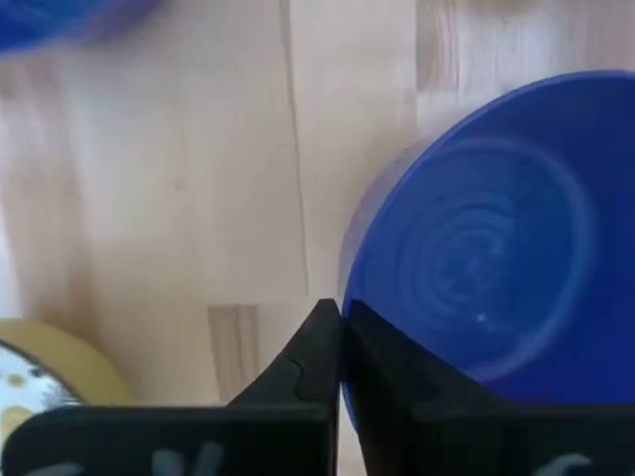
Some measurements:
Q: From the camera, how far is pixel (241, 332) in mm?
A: about 179 millimetres
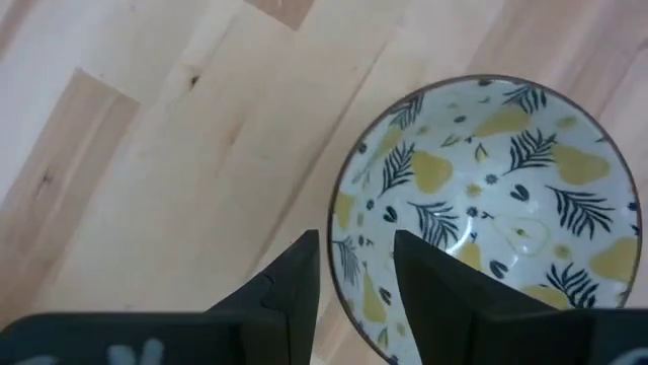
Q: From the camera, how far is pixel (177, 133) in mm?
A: about 169 millimetres
